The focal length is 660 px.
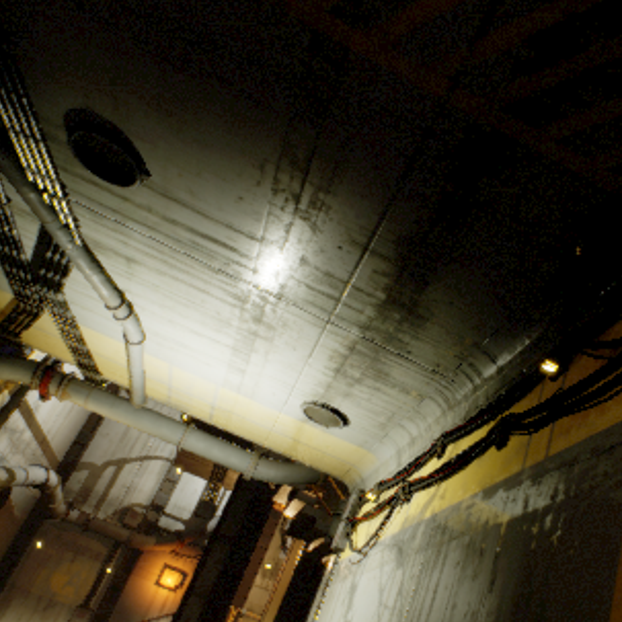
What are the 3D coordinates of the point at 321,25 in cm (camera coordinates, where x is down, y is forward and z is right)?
(-208, 517, 12)

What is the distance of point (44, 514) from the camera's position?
878 inches

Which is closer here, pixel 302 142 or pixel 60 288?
pixel 302 142

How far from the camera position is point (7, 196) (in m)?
9.19

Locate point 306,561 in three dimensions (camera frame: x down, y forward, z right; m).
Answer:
(7.20, 18.29, -0.06)

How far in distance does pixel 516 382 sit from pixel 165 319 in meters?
5.61

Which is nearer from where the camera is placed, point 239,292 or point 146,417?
point 239,292

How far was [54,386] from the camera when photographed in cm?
1383

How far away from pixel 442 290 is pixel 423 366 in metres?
1.76

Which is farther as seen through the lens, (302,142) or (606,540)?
(302,142)

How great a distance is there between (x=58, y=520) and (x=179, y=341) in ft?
51.6

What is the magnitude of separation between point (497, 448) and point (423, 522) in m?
1.97

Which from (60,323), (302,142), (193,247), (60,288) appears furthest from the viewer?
(60,323)

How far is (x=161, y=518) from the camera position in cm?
2415

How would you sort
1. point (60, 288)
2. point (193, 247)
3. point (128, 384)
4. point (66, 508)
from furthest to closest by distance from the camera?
1. point (66, 508)
2. point (128, 384)
3. point (60, 288)
4. point (193, 247)

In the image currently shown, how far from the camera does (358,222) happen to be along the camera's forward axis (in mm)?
6789

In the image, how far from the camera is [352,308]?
814 centimetres

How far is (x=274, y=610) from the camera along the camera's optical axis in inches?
822

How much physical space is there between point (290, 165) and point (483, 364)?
132 inches

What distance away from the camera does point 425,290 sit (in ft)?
23.7

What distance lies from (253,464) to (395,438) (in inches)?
159

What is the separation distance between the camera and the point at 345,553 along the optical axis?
462 inches

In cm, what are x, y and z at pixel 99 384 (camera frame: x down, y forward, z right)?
(158, 1385, -412)
